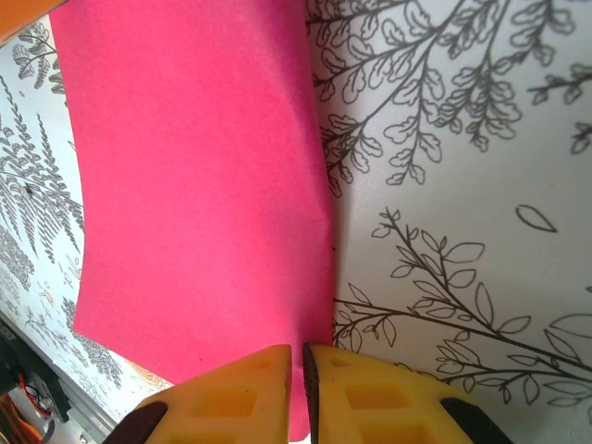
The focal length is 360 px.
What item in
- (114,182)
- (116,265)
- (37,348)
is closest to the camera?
(114,182)

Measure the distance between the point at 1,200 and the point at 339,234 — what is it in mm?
219

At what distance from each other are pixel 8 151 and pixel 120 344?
0.333 feet

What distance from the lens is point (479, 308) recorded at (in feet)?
0.20

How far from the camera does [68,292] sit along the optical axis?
19.7 centimetres

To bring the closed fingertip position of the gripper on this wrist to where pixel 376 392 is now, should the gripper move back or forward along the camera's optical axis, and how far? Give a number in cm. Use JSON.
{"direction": "back", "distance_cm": 2.2}

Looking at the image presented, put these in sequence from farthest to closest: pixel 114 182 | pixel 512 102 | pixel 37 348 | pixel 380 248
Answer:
pixel 37 348
pixel 114 182
pixel 380 248
pixel 512 102

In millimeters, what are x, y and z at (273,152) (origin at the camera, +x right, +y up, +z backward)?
(-5, 13, -70)

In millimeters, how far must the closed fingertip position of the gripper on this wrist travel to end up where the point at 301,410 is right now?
17

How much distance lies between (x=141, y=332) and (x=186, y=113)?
100mm

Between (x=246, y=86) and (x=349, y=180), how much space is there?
0.03m

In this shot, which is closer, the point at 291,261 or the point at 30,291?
the point at 291,261

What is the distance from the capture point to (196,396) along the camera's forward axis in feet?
0.21

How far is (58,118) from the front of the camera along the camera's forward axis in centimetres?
12.1

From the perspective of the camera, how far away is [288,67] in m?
0.06

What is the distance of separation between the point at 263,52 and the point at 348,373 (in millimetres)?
63

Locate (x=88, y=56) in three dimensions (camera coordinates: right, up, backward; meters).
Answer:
(-0.055, 0.043, -0.094)

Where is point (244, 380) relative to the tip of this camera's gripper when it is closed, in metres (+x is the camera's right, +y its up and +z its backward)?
(-0.012, 0.005, 0.023)

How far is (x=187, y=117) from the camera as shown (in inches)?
3.18

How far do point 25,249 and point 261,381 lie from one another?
212mm

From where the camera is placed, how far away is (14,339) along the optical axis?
0.36 meters

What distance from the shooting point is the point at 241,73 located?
0.07m

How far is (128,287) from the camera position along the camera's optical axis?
0.13 metres

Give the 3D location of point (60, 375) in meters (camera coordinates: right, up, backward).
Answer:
(-0.209, -0.135, -0.314)

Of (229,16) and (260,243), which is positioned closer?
(229,16)

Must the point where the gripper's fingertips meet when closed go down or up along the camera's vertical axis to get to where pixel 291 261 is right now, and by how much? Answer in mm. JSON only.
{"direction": "up", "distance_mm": 27}
